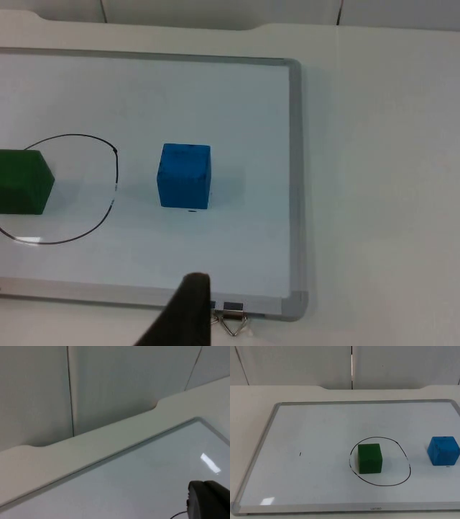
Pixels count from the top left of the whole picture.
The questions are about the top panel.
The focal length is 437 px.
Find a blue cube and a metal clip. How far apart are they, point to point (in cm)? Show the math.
Blue cube: at (184, 176), depth: about 43.1 cm
Metal clip: at (232, 316), depth: about 39.4 cm
Difference in the image plane: about 13.5 cm
Depth difference = 43.1 - 39.4 = 3.7 cm
Total distance = sqrt(difference in the image plane^2 + depth difference^2) = sqrt(13.5^2 + 3.7^2) = 14.0 cm
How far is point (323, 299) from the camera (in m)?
0.404
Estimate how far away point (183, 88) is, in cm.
59.5
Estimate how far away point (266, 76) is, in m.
0.607
